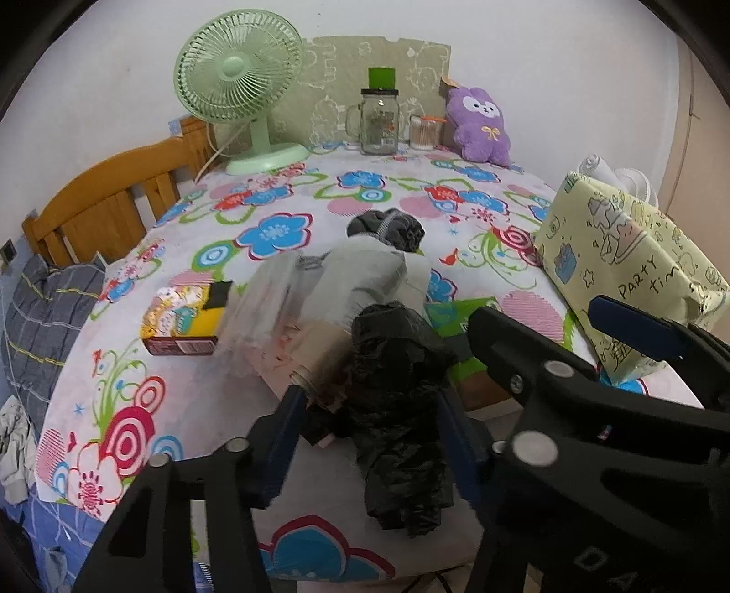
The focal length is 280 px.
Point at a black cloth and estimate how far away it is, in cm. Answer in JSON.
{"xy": [404, 231], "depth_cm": 21.1}
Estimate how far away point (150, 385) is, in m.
0.15
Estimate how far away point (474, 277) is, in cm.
22.0
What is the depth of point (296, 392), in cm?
10.2
